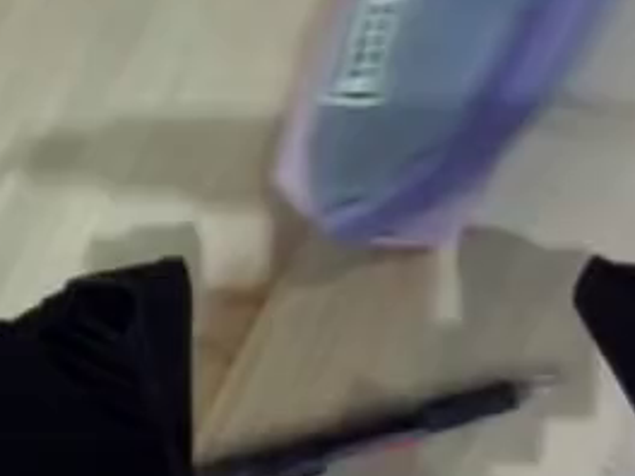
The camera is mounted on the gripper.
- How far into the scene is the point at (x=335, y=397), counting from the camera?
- The estimated depth of the point at (x=335, y=397) from the camera is 332 millimetres.
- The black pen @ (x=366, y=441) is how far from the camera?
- The black pen @ (x=366, y=441) lies at roughly 329 millimetres from the camera.
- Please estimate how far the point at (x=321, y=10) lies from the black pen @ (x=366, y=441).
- From the point at (x=321, y=10) to the black pen @ (x=366, y=441) it is 160 millimetres.
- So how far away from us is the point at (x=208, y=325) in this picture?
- The photo places the point at (x=208, y=325) at a depth of 327 millimetres.
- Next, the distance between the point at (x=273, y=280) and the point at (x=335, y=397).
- A string stretched from the point at (x=273, y=280) to the point at (x=335, y=397) would measure 49 millimetres.
